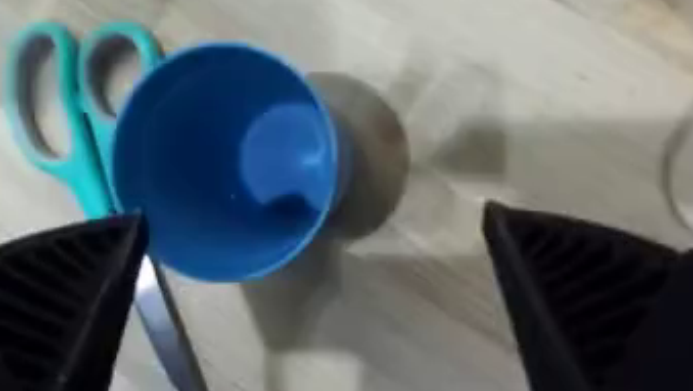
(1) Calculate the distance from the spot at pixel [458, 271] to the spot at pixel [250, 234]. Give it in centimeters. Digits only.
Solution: 9.1
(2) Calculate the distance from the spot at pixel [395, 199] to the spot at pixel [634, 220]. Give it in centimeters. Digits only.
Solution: 9.7
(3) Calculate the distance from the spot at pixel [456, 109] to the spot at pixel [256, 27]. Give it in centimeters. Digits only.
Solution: 9.7
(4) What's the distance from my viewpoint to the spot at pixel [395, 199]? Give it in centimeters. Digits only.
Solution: 32.8
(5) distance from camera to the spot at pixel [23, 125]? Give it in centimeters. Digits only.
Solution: 34.6
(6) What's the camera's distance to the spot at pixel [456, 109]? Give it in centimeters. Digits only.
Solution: 32.2
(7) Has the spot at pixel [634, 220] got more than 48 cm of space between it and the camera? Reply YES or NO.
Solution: NO.
